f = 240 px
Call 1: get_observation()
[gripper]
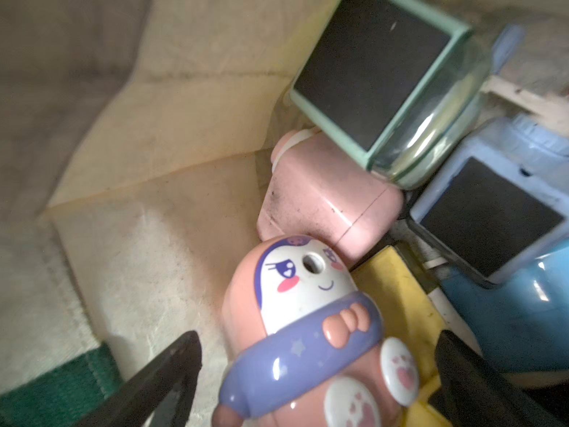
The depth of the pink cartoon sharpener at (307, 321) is 8.2 cm.
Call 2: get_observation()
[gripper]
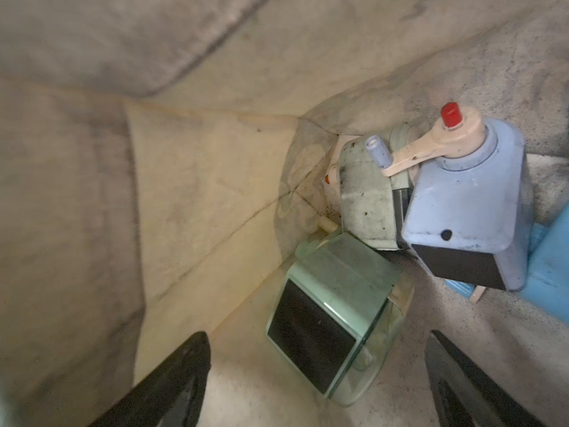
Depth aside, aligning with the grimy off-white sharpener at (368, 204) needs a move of 3.6 cm to the right and 1.1 cm up.
